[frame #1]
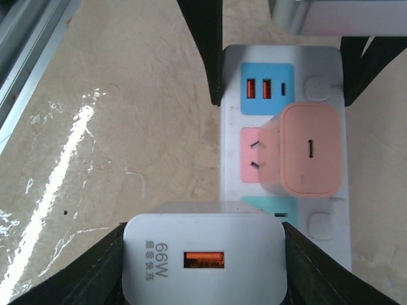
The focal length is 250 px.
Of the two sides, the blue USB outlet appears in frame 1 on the right.
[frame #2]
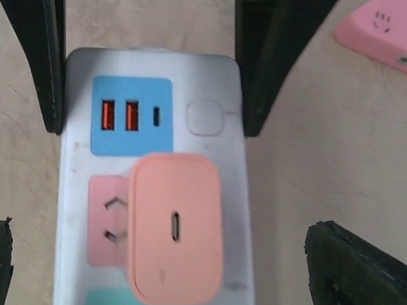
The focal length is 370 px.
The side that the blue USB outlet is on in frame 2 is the left.
